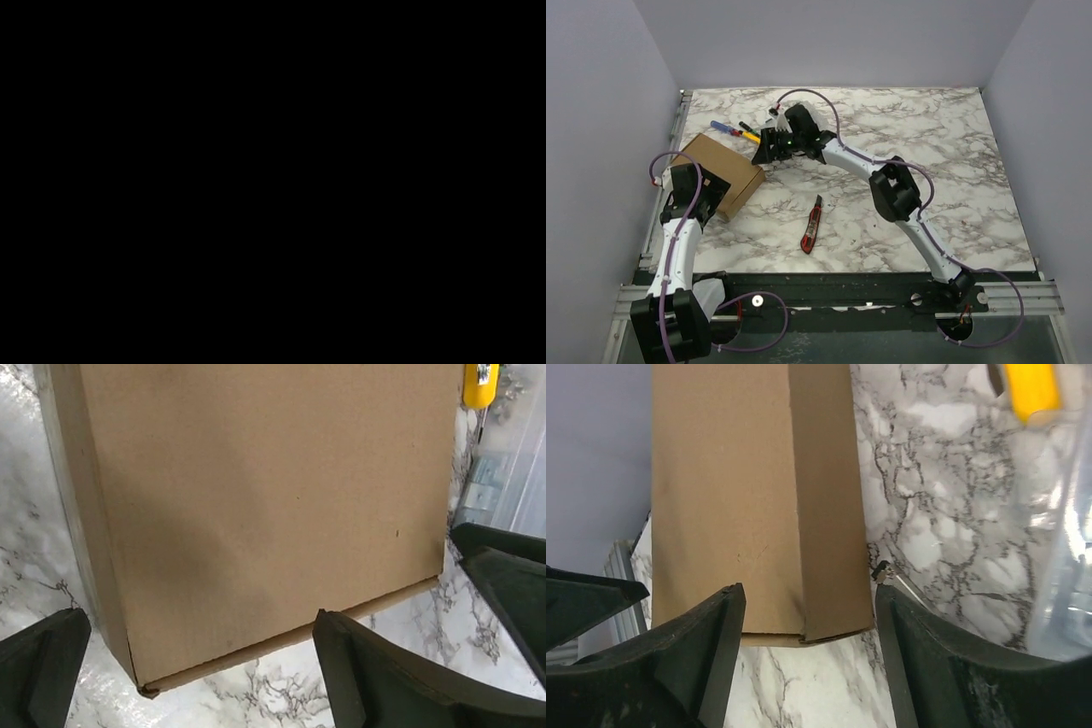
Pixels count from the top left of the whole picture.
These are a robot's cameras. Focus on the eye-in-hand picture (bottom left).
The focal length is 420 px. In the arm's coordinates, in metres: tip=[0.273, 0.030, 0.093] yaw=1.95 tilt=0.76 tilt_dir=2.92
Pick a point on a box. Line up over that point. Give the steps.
Box: pixel (259, 464)
Going straight down, the gripper lands at: (179, 603)
Error right in the image ≈ 0.035 m
Error up in the image ≈ 0.053 m
Image right, in the arm's axes = (cos(yaw), sin(yaw)) = (cos(1.95), sin(1.95)) = (-0.370, 0.929)
Image up, in the arm's axes = (-sin(yaw), cos(yaw)) = (-0.929, -0.370)
Move = error right * image right + error up * image up = 0.035 * (-0.370, 0.929) + 0.053 * (-0.929, -0.370) = (-0.062, 0.013) m
Goal = tip + move = (0.273, 0.030) + (-0.062, 0.013) = (0.211, 0.043) m
Length of the move = sqrt((-0.062)^2 + 0.013^2) = 0.063 m
Lined up before the move (within 0.02 m)? 0.063 >= 0.02, so no
